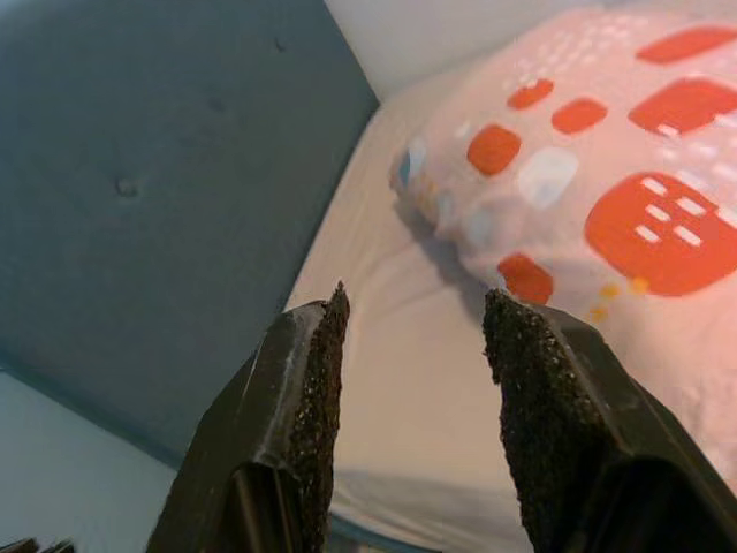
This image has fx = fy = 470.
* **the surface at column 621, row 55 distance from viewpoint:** 406 mm.
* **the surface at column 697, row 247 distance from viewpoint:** 265 mm.
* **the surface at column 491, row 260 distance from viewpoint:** 383 mm.
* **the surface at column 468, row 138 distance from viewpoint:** 478 mm.
